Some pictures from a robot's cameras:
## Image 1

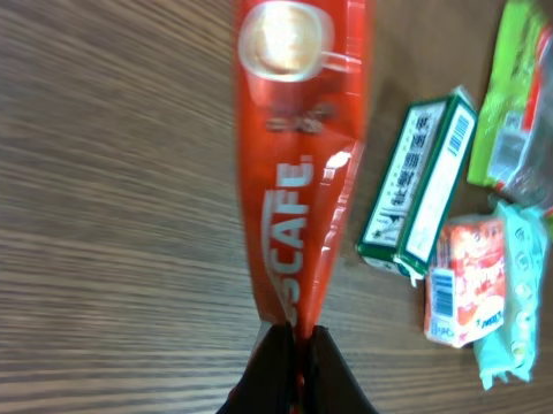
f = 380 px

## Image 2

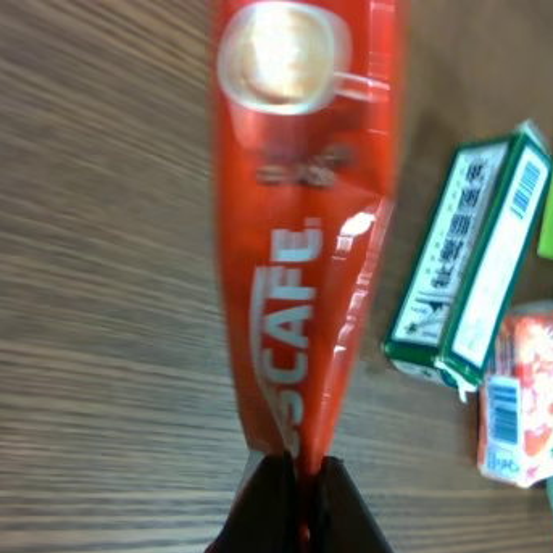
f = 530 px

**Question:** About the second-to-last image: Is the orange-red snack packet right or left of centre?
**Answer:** Right.

